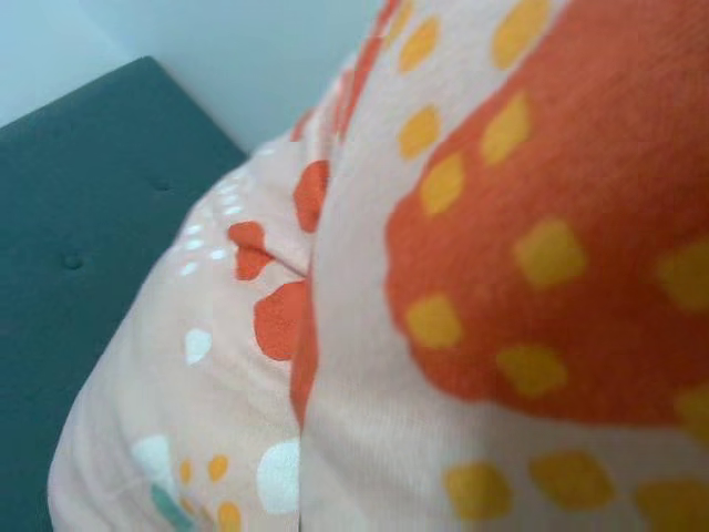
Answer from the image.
Q1. How far from the camera would you say the point at column 581, row 17 is?
A. 7.8cm
B. 4.0cm
C. 1.0cm
D. 2.0cm
A1. A. 7.8cm

Q2. How far apart are the point at column 678, row 247 and the point at column 550, row 120 in real space, point to point?
A. 29.8cm
B. 7.5cm
C. 15.0cm
D. 3.8cm
A2. D. 3.8cm

Q3. Length of the straight line joining the point at column 672, row 22 and the point at column 614, row 214?
A. 4.7cm
B. 7.2cm
C. 3.1cm
A3. C. 3.1cm

Q4. Report the depth value at the point at column 672, row 22.
A. 3.5cm
B. 1.8cm
C. 7.1cm
A4. C. 7.1cm

Q5. If you measured straight from the point at column 643, row 174 to the point at column 581, row 17 with a ruler, what would you get?
A. 14.2cm
B. 3.0cm
C. 6.6cm
A5. B. 3.0cm

Q6. Estimate the distance from the camera to the point at column 643, row 174.
A. 7.2cm
B. 11.2cm
C. 4.6cm
A6. A. 7.2cm

Q7. quick q: the point at column 460, row 152 under 5cm from the cam?
A. No
B. Yes
A7. A. No

